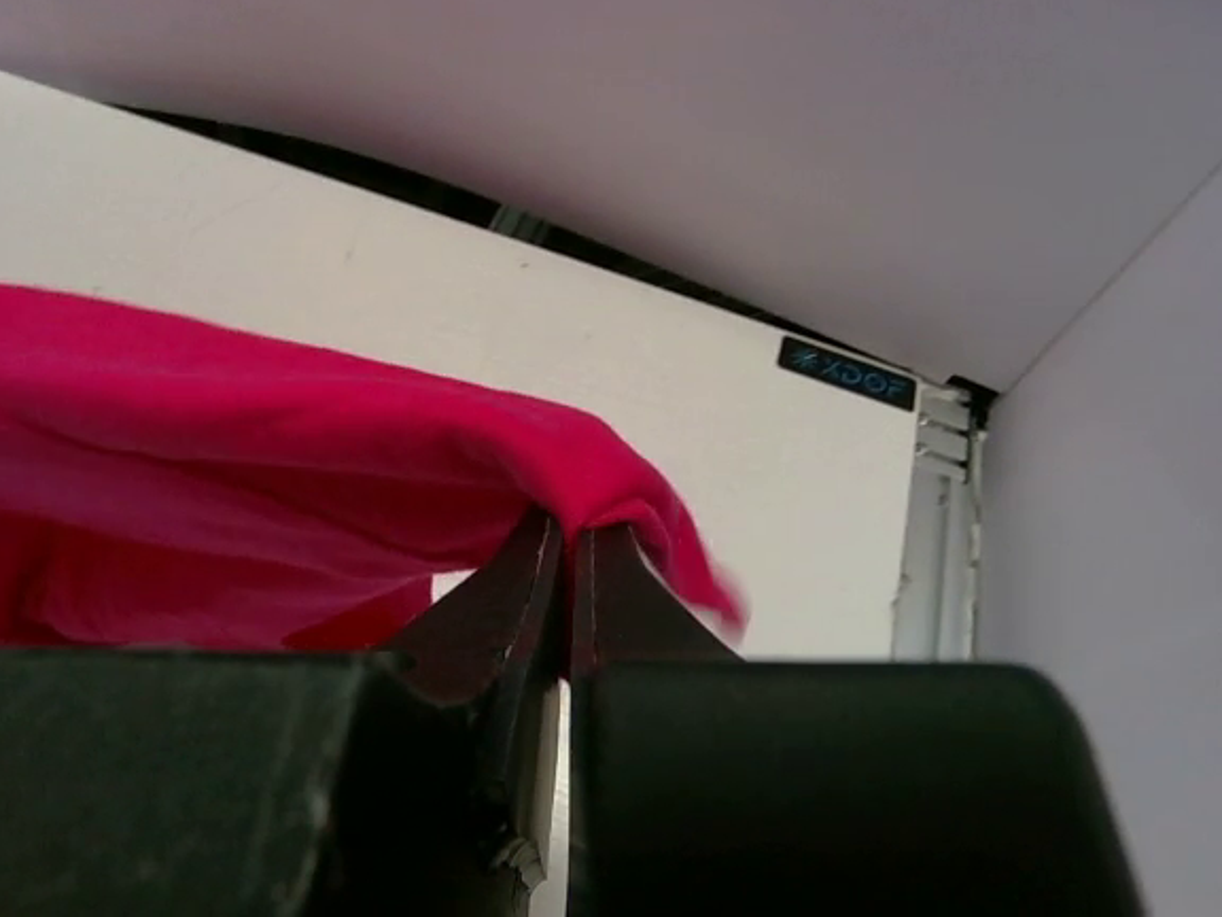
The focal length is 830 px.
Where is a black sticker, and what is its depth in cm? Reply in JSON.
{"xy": [807, 359], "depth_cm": 64.4}
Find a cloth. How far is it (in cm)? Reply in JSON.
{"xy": [155, 480], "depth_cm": 15.1}
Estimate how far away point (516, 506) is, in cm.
13.9
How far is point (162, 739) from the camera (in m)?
0.031
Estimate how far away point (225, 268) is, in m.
0.609
